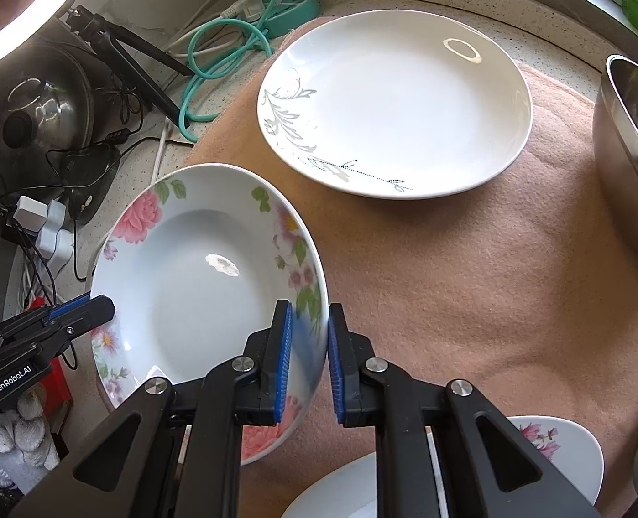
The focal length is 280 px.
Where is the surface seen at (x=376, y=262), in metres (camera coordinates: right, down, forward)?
(0.031, 0.002, 0.151)

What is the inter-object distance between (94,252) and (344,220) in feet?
1.056

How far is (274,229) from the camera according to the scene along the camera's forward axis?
0.143m

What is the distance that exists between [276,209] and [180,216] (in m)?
0.076

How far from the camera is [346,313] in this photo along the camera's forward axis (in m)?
0.150

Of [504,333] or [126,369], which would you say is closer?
[504,333]

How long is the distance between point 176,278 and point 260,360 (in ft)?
0.389

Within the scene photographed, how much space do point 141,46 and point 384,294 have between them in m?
0.366

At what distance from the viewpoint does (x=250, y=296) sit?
155 mm

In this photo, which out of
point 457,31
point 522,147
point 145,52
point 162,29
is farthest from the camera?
point 162,29

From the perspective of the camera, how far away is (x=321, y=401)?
0.143 metres

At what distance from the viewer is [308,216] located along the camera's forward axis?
0.168 meters

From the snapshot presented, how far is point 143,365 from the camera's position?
158mm

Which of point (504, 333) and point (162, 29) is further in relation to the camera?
point (162, 29)

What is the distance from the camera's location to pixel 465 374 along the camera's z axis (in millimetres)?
124

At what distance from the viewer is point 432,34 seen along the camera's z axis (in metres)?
0.153

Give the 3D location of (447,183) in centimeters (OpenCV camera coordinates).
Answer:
(6.9, -3.9, 13.6)

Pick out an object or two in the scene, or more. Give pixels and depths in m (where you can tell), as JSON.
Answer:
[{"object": "shallow white plate", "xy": [394, 100], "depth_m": 0.168}, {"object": "pink cloth", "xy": [485, 292], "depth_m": 0.128}, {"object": "smaller flowered plate", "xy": [554, 448]}]
